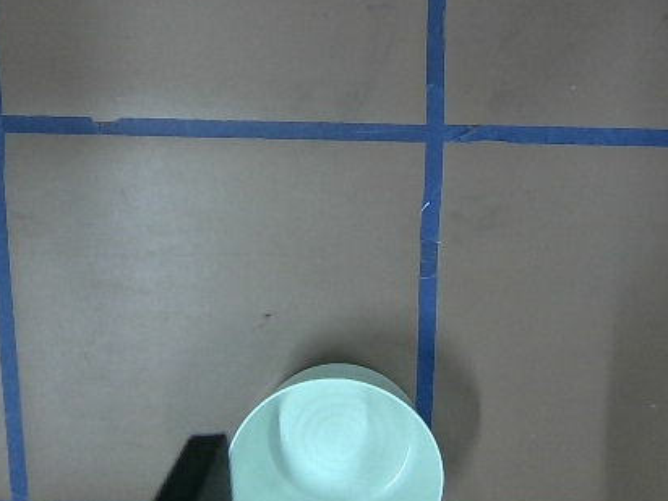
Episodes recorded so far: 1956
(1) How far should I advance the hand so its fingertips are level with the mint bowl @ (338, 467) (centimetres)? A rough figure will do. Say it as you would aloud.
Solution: Twenty-eight centimetres
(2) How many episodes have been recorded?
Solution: 1956 episodes have been recorded so far.
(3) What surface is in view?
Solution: A grey-brown surface marked with blue tape
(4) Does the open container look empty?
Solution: Yes, the open container looks empty.
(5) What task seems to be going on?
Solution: A gripper seems to be picking up or placing a pale mint container.
